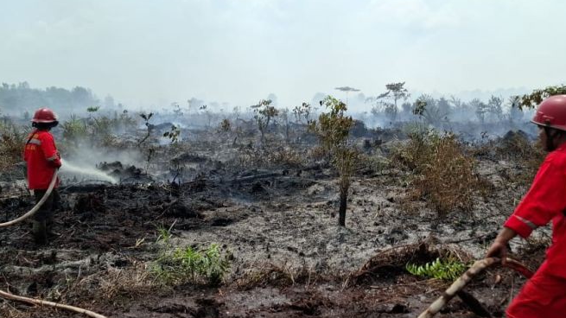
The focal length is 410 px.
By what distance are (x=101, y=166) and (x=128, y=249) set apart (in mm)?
8016

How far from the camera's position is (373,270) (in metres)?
4.72

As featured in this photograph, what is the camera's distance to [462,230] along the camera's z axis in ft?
21.9

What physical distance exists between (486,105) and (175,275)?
5238 centimetres

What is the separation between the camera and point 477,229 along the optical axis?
6647mm

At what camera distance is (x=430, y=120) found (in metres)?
40.8

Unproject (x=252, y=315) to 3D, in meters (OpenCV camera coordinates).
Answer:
(-0.28, 1.51, 3.93)

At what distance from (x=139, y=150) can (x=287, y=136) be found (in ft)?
28.3

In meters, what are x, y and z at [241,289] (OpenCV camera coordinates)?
(-0.45, 1.45, 4.59)

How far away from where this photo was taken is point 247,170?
525 inches

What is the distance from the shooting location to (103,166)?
43.5 feet

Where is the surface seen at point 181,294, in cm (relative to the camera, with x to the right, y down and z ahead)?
(-111, 149, 457)

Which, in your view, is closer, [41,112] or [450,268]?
[450,268]

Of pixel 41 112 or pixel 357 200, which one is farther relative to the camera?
pixel 357 200

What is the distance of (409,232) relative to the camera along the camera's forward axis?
6712 millimetres

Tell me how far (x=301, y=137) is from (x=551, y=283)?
22678 mm

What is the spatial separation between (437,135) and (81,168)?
11.4 metres

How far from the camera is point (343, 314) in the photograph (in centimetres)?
375

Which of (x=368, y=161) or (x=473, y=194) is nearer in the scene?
(x=473, y=194)

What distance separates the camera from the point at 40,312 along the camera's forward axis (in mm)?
4057

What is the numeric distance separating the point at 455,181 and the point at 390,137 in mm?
17133

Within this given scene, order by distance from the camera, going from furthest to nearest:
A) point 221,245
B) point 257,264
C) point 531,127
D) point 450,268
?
1. point 531,127
2. point 221,245
3. point 257,264
4. point 450,268

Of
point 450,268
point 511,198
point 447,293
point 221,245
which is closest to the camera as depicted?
point 447,293
